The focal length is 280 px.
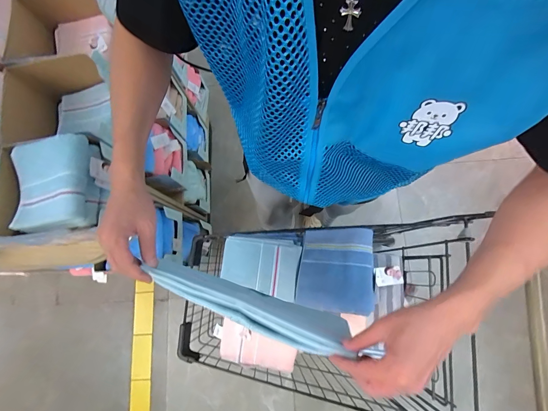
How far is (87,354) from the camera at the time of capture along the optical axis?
1.466 metres

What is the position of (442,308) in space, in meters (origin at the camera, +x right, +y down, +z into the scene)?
(0.189, 0.116, 0.315)

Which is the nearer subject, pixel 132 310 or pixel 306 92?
pixel 306 92

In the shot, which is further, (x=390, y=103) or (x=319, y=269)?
(x=319, y=269)

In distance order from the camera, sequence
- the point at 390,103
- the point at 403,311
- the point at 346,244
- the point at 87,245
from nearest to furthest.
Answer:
the point at 390,103
the point at 403,311
the point at 346,244
the point at 87,245

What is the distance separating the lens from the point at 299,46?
249mm

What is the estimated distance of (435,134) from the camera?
302mm

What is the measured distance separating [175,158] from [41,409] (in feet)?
4.670

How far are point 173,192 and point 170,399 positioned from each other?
1.044m

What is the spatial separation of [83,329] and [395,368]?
175.3 cm

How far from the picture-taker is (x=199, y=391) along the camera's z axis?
137.2cm

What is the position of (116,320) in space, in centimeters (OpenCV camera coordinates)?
(-85.2, 62.6, 151.9)

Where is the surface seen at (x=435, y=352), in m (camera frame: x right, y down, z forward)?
(0.177, 0.162, 0.308)

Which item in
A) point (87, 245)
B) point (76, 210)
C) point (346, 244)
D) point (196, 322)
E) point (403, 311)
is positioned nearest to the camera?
point (403, 311)

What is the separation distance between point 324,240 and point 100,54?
0.755 metres

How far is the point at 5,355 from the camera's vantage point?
144.6cm

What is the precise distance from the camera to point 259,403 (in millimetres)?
1351

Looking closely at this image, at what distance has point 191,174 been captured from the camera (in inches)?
47.77

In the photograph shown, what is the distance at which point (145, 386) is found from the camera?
1.401 metres

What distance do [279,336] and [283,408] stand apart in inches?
49.00

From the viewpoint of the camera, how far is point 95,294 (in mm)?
1562

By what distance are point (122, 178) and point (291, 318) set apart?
33.9 cm
